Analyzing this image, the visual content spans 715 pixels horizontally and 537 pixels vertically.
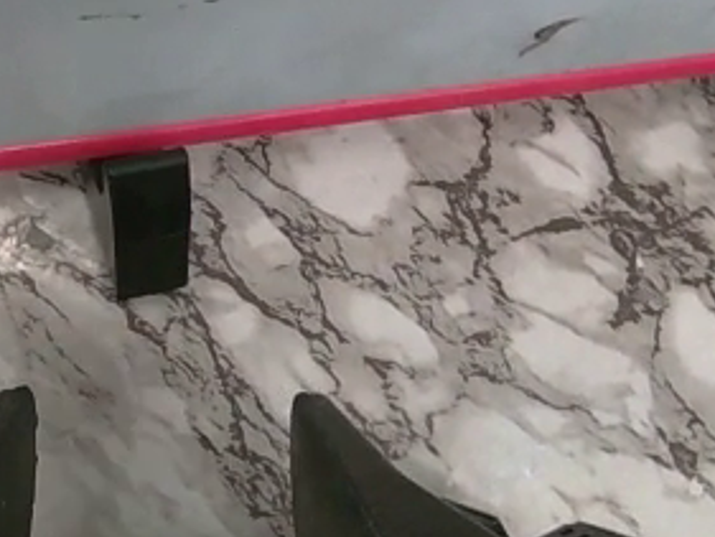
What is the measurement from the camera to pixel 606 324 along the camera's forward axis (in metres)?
0.210

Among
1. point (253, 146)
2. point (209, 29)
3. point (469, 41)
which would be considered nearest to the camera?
point (209, 29)

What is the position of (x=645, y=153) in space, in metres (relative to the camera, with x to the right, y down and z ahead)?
(0.058, -0.023, 0.216)

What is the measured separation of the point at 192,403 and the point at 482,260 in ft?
0.210

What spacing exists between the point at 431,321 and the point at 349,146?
3.8 centimetres

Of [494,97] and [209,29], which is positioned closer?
[209,29]

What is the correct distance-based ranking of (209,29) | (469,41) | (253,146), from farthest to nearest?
(253,146) > (469,41) > (209,29)

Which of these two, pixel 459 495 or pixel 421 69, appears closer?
pixel 421 69

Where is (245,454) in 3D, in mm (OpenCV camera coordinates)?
(-21, 35, 185)

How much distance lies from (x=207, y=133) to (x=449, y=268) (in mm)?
59

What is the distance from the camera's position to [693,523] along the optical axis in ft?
0.700

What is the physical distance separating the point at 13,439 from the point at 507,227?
0.368 feet

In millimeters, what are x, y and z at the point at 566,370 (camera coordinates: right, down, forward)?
(41, 20, 207)

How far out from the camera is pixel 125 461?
178mm

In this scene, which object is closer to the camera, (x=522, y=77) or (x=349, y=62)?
(x=349, y=62)

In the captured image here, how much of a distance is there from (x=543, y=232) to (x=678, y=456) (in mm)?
54

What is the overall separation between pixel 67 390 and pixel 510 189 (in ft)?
0.313

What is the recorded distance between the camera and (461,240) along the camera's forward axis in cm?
20.1

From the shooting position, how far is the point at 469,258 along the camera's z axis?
0.202 meters

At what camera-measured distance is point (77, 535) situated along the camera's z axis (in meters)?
0.174

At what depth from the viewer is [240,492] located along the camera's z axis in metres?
0.184

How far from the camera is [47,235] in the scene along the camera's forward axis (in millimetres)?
176

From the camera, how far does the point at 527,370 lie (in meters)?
0.204
